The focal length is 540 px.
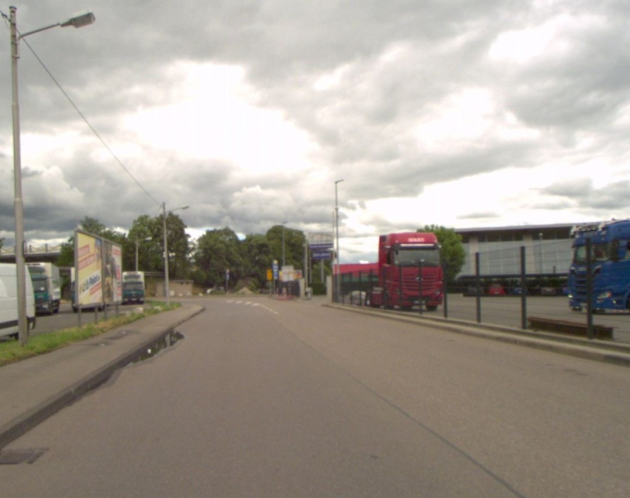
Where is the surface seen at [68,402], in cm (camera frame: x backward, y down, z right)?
(-731, 227, -368)

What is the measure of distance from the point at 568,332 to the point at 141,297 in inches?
1916

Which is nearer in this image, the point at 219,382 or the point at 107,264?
the point at 219,382

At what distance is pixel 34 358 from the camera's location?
11414mm

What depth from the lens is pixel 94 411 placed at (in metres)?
7.18

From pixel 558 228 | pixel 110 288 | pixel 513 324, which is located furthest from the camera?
pixel 558 228

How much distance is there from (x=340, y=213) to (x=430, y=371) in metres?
31.5

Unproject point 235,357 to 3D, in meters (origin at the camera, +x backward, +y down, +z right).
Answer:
(-12.83, 2.66, -2.05)

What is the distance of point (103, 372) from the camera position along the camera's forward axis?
386 inches

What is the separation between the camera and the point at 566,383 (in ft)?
30.0

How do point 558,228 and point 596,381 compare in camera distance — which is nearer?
point 596,381

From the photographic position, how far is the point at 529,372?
33.4ft

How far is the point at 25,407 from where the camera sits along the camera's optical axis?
6806 millimetres

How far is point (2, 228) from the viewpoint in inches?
2757

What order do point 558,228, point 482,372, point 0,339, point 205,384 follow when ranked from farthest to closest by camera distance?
point 558,228
point 0,339
point 482,372
point 205,384

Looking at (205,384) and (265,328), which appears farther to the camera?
(265,328)

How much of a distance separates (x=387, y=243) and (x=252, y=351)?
48.9ft

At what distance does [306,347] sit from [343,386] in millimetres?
5915

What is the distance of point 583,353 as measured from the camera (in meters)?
11.6

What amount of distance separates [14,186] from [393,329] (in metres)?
13.0

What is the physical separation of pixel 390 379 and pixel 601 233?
17.9 meters

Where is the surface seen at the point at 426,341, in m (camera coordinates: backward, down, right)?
(-15.51, 2.64, 2.97)

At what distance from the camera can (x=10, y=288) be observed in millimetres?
14597
